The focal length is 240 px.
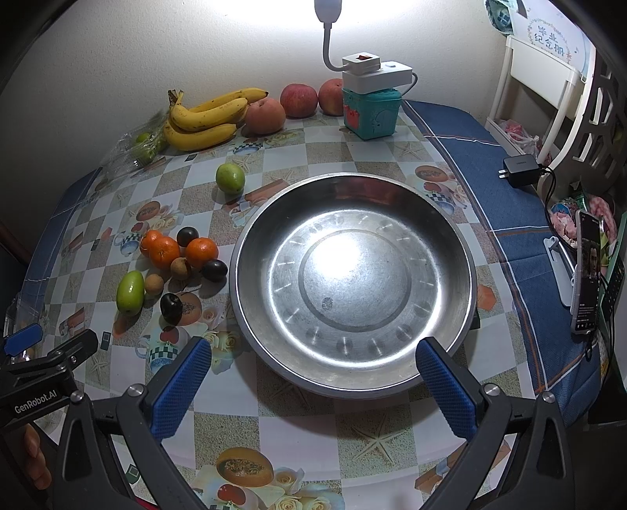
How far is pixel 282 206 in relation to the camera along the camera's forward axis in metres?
0.259

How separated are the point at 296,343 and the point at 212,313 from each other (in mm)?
95

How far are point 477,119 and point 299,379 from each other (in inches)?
28.81

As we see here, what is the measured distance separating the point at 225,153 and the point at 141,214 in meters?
0.178

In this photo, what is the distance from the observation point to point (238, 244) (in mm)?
229

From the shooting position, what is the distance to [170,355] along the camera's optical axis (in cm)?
21.1

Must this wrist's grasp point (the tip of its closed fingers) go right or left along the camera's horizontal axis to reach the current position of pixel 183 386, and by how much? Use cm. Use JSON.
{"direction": "left", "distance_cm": 5.2}

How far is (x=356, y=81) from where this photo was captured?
0.853 ft

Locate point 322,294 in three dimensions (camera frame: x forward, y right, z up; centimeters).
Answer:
(23.3, 1.0, -2.4)

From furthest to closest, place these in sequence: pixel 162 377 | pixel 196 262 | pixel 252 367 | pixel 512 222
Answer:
pixel 512 222, pixel 196 262, pixel 252 367, pixel 162 377

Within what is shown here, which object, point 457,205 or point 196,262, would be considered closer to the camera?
point 196,262

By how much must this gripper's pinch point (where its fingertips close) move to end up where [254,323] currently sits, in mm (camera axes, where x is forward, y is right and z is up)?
(69, -50, -9)

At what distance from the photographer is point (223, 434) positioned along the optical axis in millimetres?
171

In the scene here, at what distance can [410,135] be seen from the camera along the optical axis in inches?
14.16

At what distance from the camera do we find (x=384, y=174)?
306 mm

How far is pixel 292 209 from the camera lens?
0.872 feet

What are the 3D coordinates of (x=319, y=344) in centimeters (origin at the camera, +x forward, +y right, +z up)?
(20.9, 0.6, -6.7)

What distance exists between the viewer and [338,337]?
0.212 meters

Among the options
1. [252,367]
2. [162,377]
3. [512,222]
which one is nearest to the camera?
[162,377]

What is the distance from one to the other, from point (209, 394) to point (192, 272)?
0.138 metres

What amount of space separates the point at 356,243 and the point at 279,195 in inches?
3.87

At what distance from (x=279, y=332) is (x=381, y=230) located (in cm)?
15.7

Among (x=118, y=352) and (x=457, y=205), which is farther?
(x=457, y=205)

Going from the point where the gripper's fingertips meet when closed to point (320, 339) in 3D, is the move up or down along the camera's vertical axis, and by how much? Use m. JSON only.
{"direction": "down", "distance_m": 0.026}

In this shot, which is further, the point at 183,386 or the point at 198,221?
the point at 198,221

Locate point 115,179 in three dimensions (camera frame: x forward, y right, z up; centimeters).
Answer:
(39.4, -46.4, 21.1)

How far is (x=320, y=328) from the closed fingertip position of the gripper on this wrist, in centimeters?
8.9
